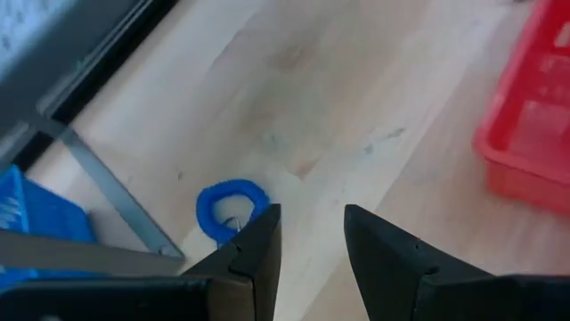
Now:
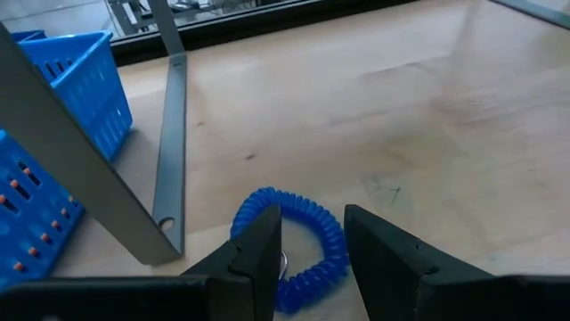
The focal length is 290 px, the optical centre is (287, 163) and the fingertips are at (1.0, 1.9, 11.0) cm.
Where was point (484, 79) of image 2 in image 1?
[289, 20]
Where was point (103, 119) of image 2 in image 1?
[67, 223]
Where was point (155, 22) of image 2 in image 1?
[25, 122]
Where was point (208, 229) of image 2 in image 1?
[189, 233]
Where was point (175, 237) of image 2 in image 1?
[174, 252]
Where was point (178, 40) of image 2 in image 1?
[54, 122]
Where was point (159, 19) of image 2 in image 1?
[27, 118]
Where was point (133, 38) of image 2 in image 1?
[18, 149]
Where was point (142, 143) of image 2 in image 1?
[103, 217]
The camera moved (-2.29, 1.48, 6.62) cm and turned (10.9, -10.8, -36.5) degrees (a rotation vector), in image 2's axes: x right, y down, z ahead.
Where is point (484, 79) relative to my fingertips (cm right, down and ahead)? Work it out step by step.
In image 1: (289, 20)
Lens distortion: small
Without the rotation = (289, 20) rotated by (-10.9, 10.8, 36.5) degrees = (406, 120)
Disparity in x = 406 - 484 = -78 px
Pixels from centre = 406 - 287 = 119 px
Depth = (focal length * move right - pixels from centre * move ahead) / disparity = (290 * (-2.29) - 119 * 6.62) / (-78) = (-664.1 - 787.78) / (-78) = -1451.88 / (-78) = 18.6 cm
Right of the camera: about 12.8 cm
Down from the camera: about -5.5 cm
Offset = (right, down, depth) - fingertips = (12.8, -5.5, 18.6) - (1.0, 1.9, 11.0) = (11.8, -7.4, 7.6) cm
Between the fingers? no
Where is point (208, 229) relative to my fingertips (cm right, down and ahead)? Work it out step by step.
In image 1: (189, 233)
Lens distortion: small
Without the rotation = (189, 233) rotated by (-10.9, 10.8, 36.5) degrees = (202, 229)
Disparity in x = 202 - 208 = -6 px, too small to triangulate
Depth by eye: about 12.6 cm
Right of the camera = (x - centre x) * depth / focal length = (208 - 287) * 12.6 / 290 = -3.4 cm
Down from the camera = (y - centre y) * depth / focal length = (229 - 163) * 12.6 / 290 = 2.9 cm
Offset = (right, down, depth) - fingertips = (-3.4, 2.9, 12.6) - (1.0, 1.9, 11.0) = (-4.4, 1.0, 1.6) cm
Between the fingers? maybe
